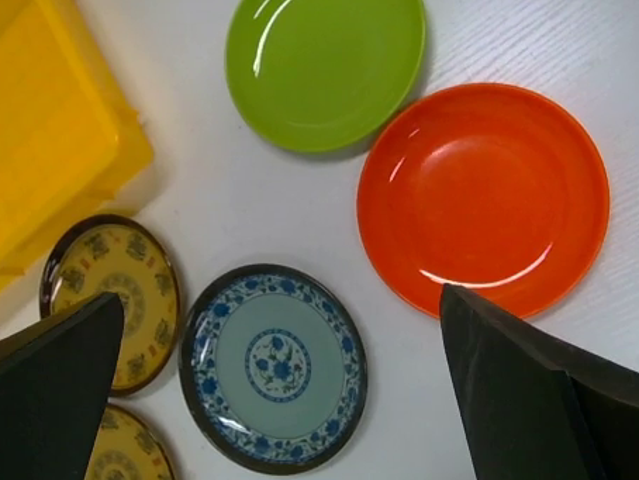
Looking at this photo, what's the depth of the blue-grey plate @ column 273, row 366? A rough figure will do. Spell it out.
forty-one centimetres
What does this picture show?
A top-down view of several colourful and patterned plates on a pale surface, with part of a yellow plastic object at the upper left and dark gripper fingers at the lower edges.
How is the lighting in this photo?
The scene is brightly lit, with shiny reflections on some of the plates.
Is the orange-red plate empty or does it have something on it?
It is empty.
depth from camera for the surface at column 311, row 235
A rough figure will do. Spell it out.
forty centimetres
Compare the depth of the surface at column 103, row 386 and the surface at column 71, row 19; which is closer to the camera?
the surface at column 103, row 386
